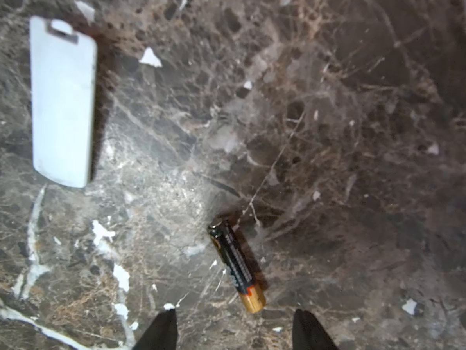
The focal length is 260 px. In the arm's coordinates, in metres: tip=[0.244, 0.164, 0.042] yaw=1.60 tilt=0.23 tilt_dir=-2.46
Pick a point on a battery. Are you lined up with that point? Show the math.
Battery: at (236, 264)
Where the gripper would land: (236, 285)
Gap right in the image ~ -0.001 m
Gap up in the image ~ 0.010 m
Image right, in the arm's axes = (cos(yaw), sin(yaw)) = (cos(1.60), sin(1.60)) = (-0.029, 1.000)
Image up, in the arm's axes = (-sin(yaw), cos(yaw)) = (-1.000, -0.029)
Move = gap right * image right + gap up * image up = -0.001 * (-0.029, 1.000) + 0.010 * (-1.000, -0.029) = (-0.010, -0.001) m
New position = tip + move = (0.244, 0.164) + (-0.010, -0.001) = (0.234, 0.163) m
Distance to move = sqrt((-0.010)**2 + (-0.001)**2) = 0.010 m
Lined up (within 0.02 m)? 0.010 < 0.02, so yes
